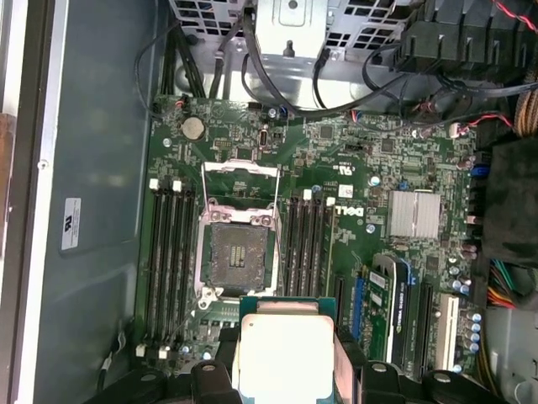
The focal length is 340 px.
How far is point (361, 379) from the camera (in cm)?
10.5
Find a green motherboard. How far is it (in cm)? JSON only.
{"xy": [267, 201], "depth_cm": 30.9}
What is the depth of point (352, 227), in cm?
31.0
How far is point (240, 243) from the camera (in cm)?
30.4
